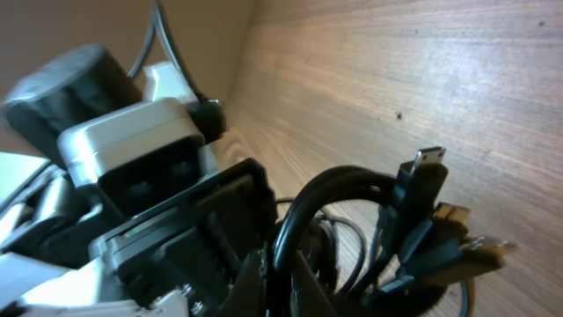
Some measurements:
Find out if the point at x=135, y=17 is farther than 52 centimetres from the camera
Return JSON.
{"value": true}
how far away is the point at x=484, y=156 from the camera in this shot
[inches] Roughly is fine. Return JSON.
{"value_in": 10}
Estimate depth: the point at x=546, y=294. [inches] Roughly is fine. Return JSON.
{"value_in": 8}
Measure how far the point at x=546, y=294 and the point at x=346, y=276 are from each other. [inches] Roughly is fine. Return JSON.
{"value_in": 8}
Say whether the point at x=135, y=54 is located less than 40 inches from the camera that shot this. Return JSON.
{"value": true}
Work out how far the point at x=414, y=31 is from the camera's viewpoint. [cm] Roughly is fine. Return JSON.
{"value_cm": 34}
